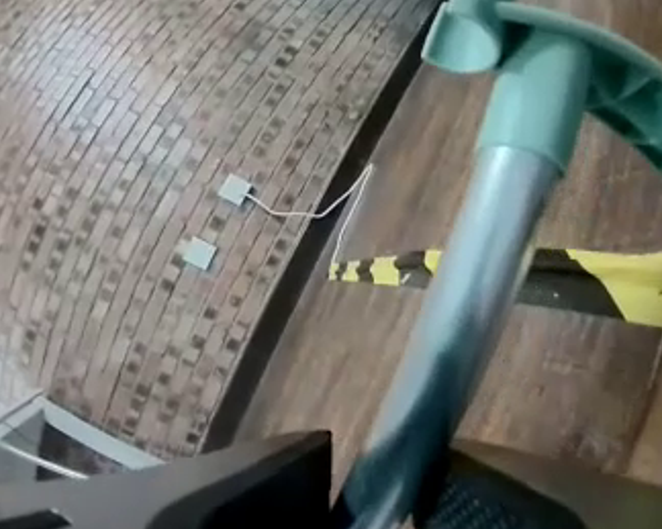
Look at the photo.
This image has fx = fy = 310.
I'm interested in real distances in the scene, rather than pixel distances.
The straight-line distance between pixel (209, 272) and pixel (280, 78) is 76 centimeters.
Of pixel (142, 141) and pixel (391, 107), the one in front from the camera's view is pixel (142, 141).
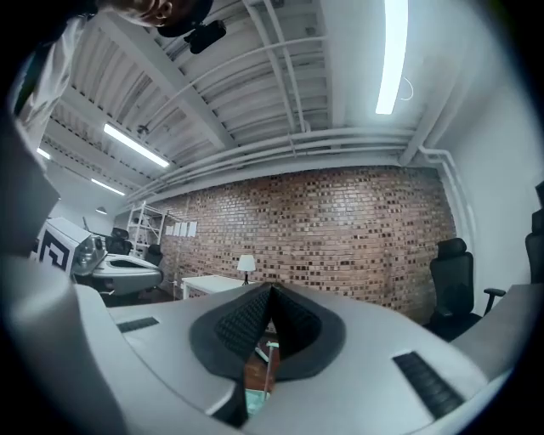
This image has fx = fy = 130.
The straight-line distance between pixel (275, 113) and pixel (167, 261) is 332 centimeters.
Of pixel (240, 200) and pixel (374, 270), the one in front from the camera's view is pixel (374, 270).
